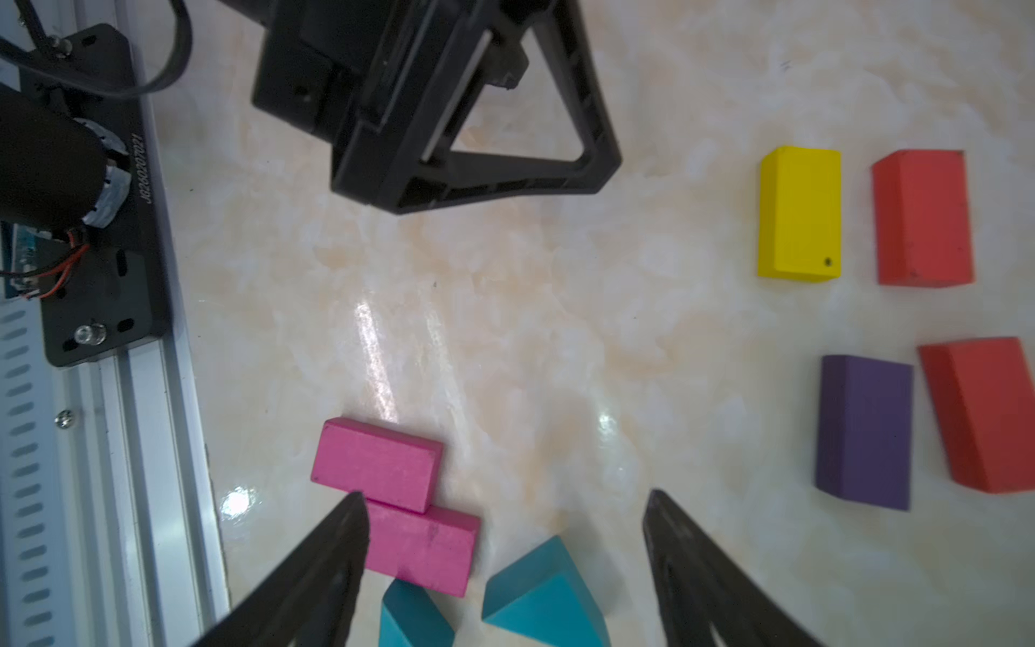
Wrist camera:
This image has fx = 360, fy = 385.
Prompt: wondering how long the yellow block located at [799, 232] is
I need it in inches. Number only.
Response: 2.5

